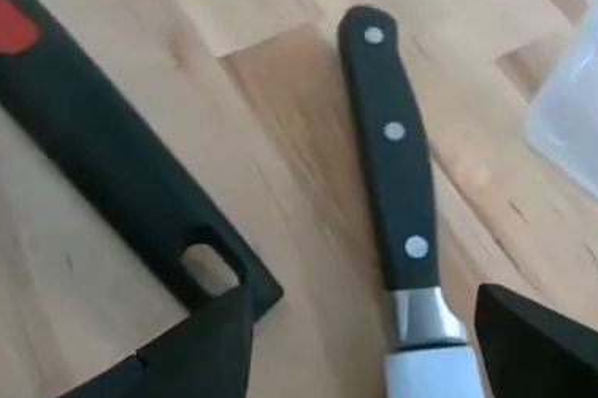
Question: how far ahead of the gripper tips is the knife located at [402, 232] along its axis
Give it in centimeters. Roughly is fine. Number only.
Answer: 4

Question: What lateral offset separates the knife located at [402, 232] from the gripper's fingertips? Give it in centimeters. Roughly is fine. Number only. Use signs: + is right.
Answer: 1

Question: In gripper-forward terms, how far away is the black turner handle located at [86, 119] from the tips? Give it in centimeters. Roughly is fine. Number only.
Answer: 4

Question: Report the black turner handle located at [86, 119]'s offset above or below the gripper's aim line in the gripper frame. Give it in centimeters. Roughly is fine. Number only. Count down as positive.
Answer: -3

Question: how far left-right is the black turner handle located at [86, 119] relative to the hand
Give it in centimeters. Roughly is fine. Number only. Positive means right.
Answer: -7

